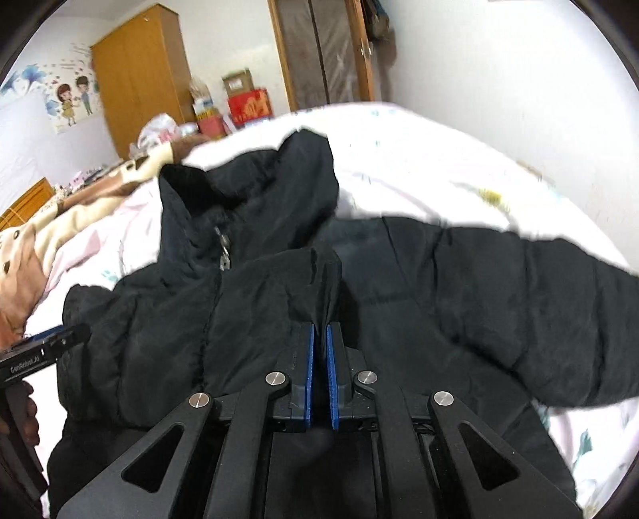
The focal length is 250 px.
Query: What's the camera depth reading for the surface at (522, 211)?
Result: about 0.211 meters
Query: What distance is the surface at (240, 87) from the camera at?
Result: about 1.785 meters
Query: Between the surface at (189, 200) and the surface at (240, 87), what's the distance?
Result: about 2.252 meters
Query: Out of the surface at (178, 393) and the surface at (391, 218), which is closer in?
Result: the surface at (178, 393)
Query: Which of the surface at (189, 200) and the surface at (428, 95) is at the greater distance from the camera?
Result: the surface at (428, 95)
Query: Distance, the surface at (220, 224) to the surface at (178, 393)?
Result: about 0.194 meters
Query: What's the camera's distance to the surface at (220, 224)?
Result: about 0.274 meters
